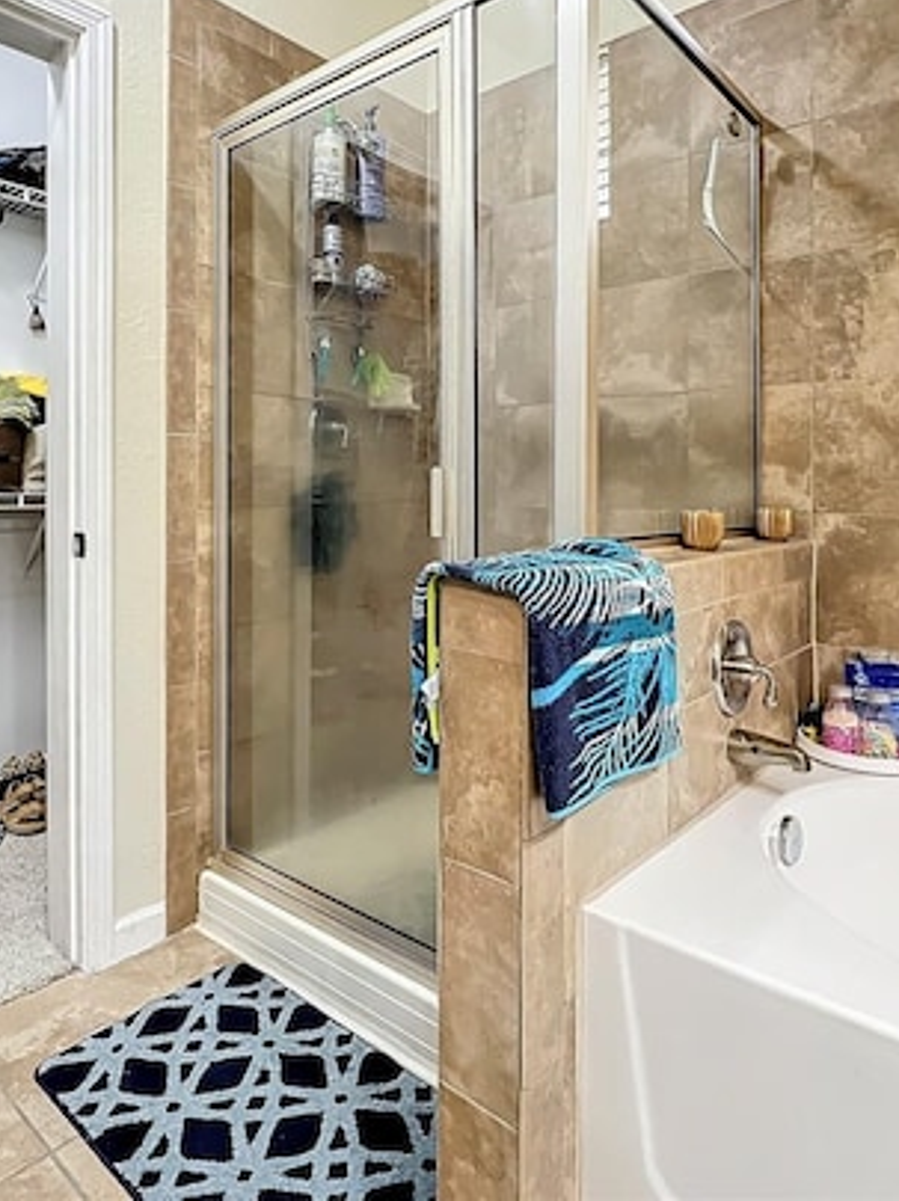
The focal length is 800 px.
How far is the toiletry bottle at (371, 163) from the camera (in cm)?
180.5
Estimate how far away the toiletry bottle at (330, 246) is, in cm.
188.6
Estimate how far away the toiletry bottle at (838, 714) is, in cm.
165.0
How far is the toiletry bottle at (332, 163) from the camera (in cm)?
184.0
